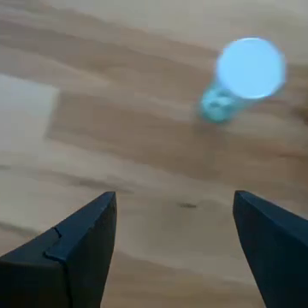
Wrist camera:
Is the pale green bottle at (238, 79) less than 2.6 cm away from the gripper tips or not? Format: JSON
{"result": false}
